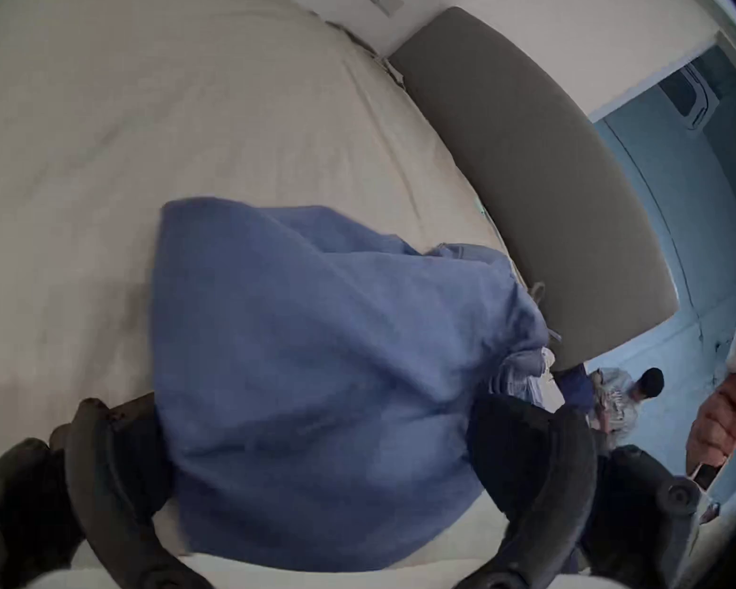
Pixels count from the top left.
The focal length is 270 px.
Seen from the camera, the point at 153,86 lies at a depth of 9.8cm.
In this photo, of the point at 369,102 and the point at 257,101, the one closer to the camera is the point at 257,101.
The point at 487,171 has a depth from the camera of 78.2cm.
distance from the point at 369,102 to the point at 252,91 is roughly 32.4cm
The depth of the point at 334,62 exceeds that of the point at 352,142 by 12.7cm.
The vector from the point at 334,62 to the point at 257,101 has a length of 38.1cm.
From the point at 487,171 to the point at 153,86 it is 91.3cm.
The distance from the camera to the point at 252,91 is 17.5cm.
